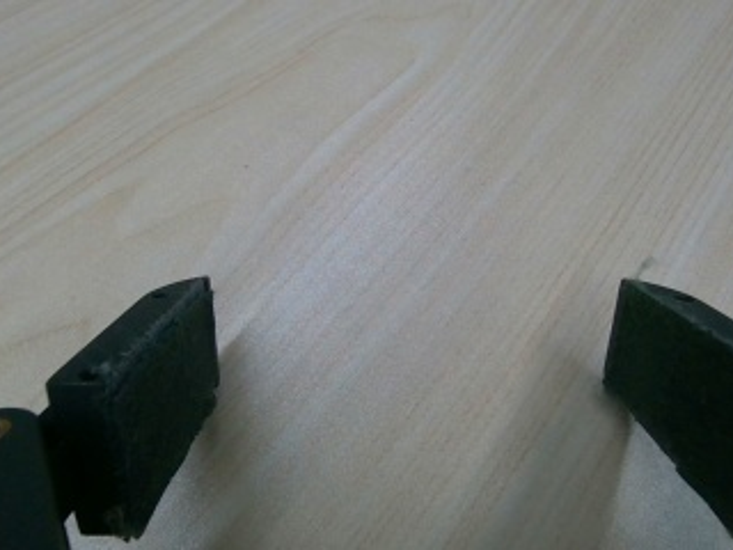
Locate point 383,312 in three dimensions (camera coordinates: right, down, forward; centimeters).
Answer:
(0.4, 0.8, 11.0)

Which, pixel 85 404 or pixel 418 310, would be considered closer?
pixel 85 404

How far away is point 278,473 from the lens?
94 mm

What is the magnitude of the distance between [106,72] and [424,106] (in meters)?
0.094

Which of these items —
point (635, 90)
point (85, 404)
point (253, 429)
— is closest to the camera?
point (85, 404)

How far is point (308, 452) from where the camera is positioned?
0.096m

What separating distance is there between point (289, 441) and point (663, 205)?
0.347ft

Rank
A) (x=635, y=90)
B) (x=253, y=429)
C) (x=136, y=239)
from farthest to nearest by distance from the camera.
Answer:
(x=635, y=90) → (x=136, y=239) → (x=253, y=429)

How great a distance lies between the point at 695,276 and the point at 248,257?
104mm

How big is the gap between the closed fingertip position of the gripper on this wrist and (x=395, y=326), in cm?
0.8

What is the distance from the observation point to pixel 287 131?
0.442 ft

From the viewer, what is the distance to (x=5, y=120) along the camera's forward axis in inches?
5.39

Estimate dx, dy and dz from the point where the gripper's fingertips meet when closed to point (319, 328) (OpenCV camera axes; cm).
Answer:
(-2.0, 0.4, -0.5)

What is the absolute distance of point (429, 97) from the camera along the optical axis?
0.141 meters

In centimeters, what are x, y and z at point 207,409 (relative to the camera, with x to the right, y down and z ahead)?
(-2.9, 2.4, 8.9)

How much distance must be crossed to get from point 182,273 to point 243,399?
0.111 feet

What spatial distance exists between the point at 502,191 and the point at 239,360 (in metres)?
0.076

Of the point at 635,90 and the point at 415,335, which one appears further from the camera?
the point at 635,90

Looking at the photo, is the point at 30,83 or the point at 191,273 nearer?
the point at 191,273

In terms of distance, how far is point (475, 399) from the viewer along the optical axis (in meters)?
0.101

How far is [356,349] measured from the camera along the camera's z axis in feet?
0.347

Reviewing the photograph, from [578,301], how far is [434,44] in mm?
91

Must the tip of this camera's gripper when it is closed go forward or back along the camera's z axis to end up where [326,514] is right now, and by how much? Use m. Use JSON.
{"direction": "back", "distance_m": 0.023}

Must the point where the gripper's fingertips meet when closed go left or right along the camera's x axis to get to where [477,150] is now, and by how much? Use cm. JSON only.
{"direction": "right", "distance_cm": 1.9}

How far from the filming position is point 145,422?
2.57 inches

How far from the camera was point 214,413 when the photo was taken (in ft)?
0.326

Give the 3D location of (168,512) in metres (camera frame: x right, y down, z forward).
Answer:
(-0.036, 0.044, 0.091)
